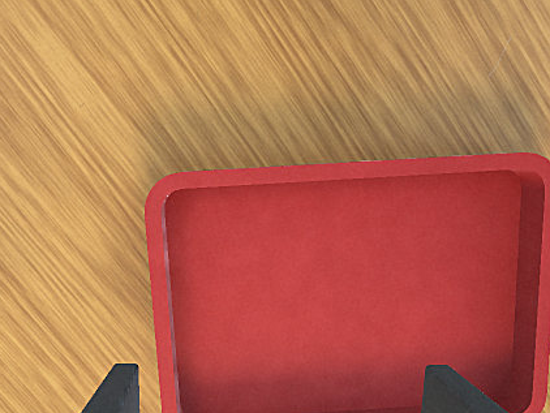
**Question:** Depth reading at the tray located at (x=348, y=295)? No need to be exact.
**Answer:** Somewhere near 9 inches.

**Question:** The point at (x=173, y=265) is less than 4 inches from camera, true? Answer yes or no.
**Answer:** No.

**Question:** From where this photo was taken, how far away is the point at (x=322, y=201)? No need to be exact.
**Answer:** Around 9 inches.

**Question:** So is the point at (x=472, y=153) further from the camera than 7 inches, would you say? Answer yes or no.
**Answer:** Yes.

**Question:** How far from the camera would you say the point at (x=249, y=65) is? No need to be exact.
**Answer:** 9 inches or so.

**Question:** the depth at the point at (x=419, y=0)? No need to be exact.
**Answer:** The depth is 9 inches.

